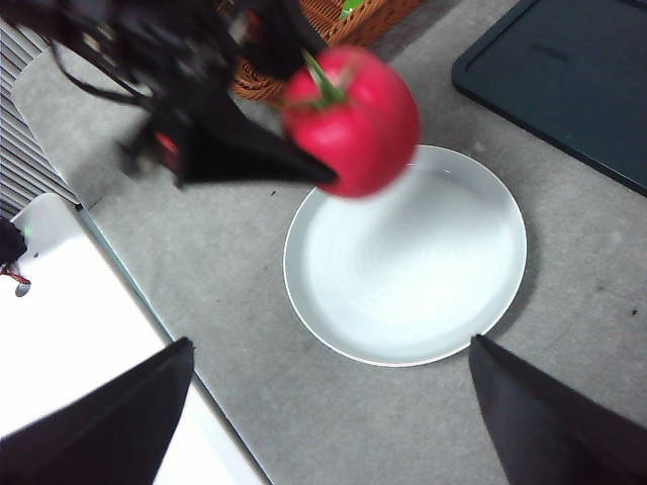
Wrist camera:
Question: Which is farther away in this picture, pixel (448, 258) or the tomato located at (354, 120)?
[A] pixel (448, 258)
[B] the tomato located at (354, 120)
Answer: [A]

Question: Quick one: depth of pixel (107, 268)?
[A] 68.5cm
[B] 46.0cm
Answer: [B]

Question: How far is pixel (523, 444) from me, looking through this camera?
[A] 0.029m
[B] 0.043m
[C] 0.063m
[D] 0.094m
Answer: [D]

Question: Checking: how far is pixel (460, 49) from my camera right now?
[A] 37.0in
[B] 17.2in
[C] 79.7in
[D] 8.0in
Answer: [B]

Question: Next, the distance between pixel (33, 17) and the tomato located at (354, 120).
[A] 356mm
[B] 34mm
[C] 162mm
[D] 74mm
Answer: [C]

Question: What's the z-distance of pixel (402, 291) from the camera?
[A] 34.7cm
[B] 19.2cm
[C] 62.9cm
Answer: [A]

